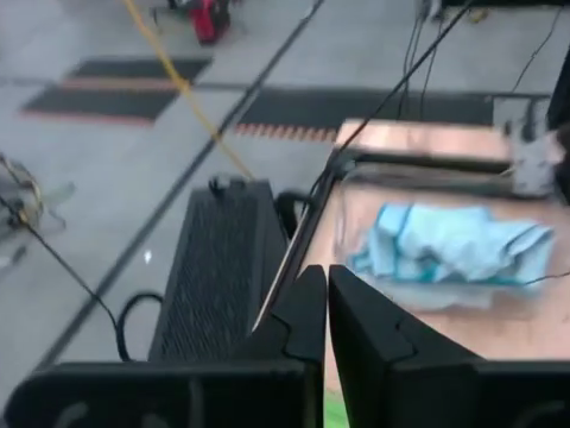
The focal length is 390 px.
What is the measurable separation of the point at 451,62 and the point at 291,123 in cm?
114.1

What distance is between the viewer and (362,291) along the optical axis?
8.5 cm

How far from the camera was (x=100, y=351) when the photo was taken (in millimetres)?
1487

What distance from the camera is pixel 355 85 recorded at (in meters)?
2.502

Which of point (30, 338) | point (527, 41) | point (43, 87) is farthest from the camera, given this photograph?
point (43, 87)

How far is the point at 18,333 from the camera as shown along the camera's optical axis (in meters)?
1.601

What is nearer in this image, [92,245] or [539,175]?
[539,175]

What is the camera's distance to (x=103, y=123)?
107.16 inches

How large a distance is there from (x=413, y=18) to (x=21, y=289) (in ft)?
10.426

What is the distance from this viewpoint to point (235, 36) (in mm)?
3419

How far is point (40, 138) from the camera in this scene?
2728mm

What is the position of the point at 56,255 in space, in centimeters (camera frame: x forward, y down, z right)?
(188.0, 20.1, -111.4)

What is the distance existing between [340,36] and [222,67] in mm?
960

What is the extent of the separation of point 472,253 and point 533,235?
7.0 cm

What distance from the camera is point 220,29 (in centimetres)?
345.0

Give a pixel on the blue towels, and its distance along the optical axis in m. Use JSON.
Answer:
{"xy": [449, 243], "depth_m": 0.440}

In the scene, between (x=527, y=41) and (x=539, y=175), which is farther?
(x=527, y=41)

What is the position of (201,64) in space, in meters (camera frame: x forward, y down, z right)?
(3.139, -1.209, -0.678)
